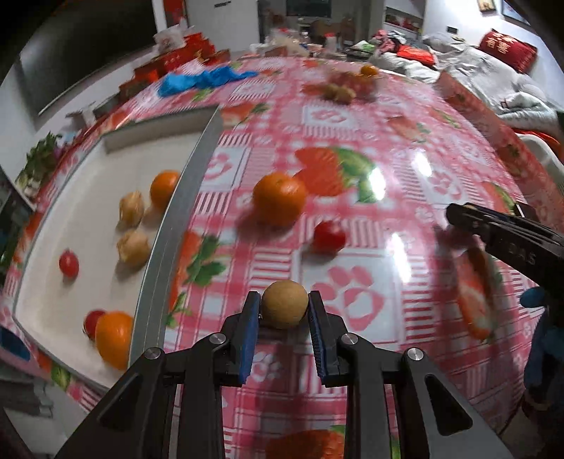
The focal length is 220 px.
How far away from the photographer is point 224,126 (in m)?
0.250

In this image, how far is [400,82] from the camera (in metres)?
0.415

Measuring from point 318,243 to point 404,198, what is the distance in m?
0.104

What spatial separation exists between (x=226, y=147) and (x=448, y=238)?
9.61 inches

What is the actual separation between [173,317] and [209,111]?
232 millimetres

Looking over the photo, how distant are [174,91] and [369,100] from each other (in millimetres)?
409

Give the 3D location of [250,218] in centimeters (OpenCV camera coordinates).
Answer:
(-2.6, -1.8, 16.7)

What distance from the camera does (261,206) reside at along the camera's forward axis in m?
0.144

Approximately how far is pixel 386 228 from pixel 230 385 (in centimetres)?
15.2

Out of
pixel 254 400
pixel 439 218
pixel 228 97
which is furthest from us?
pixel 228 97

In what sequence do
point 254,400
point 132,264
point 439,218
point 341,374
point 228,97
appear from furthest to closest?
point 228,97, point 439,218, point 132,264, point 254,400, point 341,374

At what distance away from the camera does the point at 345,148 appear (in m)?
0.217

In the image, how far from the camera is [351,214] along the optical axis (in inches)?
6.59

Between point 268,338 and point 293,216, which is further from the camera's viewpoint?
point 293,216

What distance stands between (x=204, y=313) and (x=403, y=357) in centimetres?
11.6

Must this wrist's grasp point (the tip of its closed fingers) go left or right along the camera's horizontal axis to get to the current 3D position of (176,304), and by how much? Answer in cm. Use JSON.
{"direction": "left", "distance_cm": 7.3}

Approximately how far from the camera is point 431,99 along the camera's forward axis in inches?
14.36

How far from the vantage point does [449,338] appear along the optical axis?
110 mm

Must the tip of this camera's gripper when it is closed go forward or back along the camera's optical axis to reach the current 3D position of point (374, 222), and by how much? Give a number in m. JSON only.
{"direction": "forward", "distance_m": 0.032}

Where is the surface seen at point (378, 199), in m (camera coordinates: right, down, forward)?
(0.083, -0.037, 0.176)

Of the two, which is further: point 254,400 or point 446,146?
point 446,146

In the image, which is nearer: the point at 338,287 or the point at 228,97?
the point at 338,287

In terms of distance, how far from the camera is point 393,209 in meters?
0.170

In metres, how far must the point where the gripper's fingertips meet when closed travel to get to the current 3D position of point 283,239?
0.045

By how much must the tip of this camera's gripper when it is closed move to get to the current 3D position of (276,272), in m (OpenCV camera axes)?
(-0.005, -0.015, 0.013)

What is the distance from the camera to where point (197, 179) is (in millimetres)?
179

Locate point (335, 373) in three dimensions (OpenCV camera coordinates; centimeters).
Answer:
(1.7, 4.4, 6.2)
